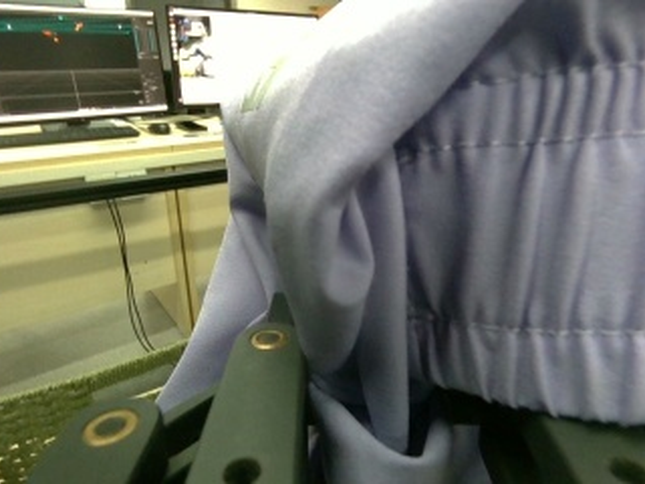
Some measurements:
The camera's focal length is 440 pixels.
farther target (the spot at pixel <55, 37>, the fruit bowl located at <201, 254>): No fruit bowl in view
